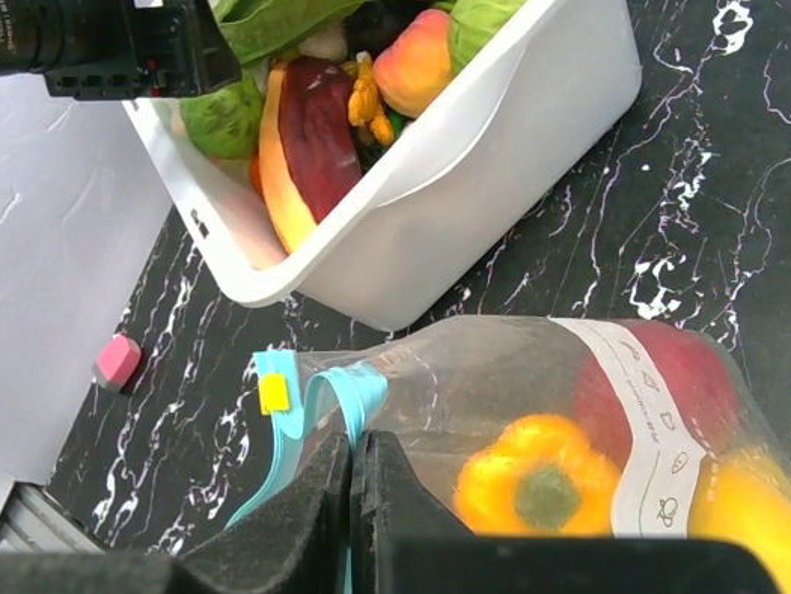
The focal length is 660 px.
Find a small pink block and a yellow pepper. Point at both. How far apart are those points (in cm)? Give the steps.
Small pink block: at (121, 355), depth ≈ 68.4 cm
Yellow pepper: at (365, 109), depth ≈ 49.1 cm
Offset in the image plane ≈ 32.0 cm
Depth offset = 68.4 - 49.1 = 19.3 cm
Total distance = sqrt(offset in the image plane^2 + depth offset^2) = sqrt(32.0^2 + 19.3^2) = 37.4 cm
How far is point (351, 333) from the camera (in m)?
0.530
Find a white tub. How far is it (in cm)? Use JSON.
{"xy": [520, 113], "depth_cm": 38.3}
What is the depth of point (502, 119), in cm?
37.6
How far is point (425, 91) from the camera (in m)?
0.501
